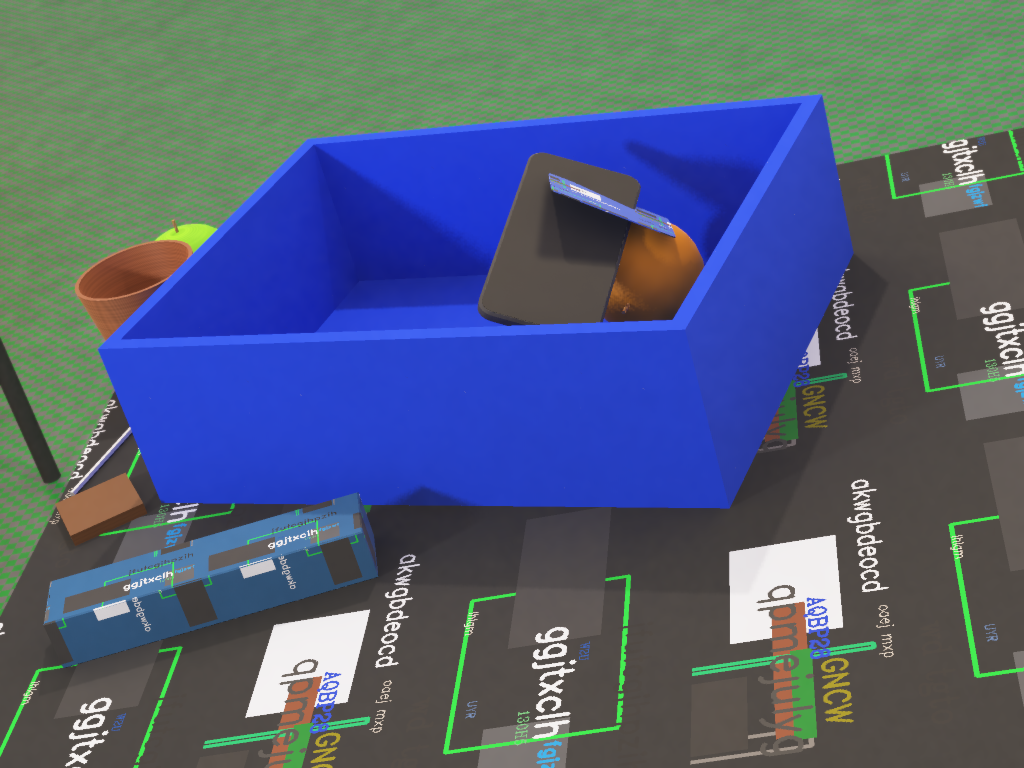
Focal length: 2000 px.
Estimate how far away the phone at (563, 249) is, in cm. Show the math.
Real span ~ 7.6 cm
Opposite edges: (503, 232), (618, 265)
Span in the image = sqrt((618 - 503)**2 + (265 - 232)**2) = 120 px
Distance from the camera = focal length * real span / span in the image = 2000 * 7.6 / 120 = 126.7 cm
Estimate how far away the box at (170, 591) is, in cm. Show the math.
Real span ~ 19.8 cm
Opposite edges: (45, 628), (372, 533)
Span in the image = sqrt((372 - 45)**2 + (628 - 533)**2) = 341 px
Distance from the camera = focal length * real span / span in the image = 2000 * 19.8 / 341 = 116.1 cm
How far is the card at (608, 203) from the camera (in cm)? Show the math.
Real span ~ 8.6 cm
Opposite edges: (550, 181), (672, 229)
Span in the image = sqrt((672 - 550)**2 + (229 - 181)**2) = 131 px
Distance from the camera = focal length * real span / span in the image = 2000 * 8.6 / 131 = 131.3 cm
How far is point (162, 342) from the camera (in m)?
1.251
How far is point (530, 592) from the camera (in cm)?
112.6
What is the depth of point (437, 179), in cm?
145.8
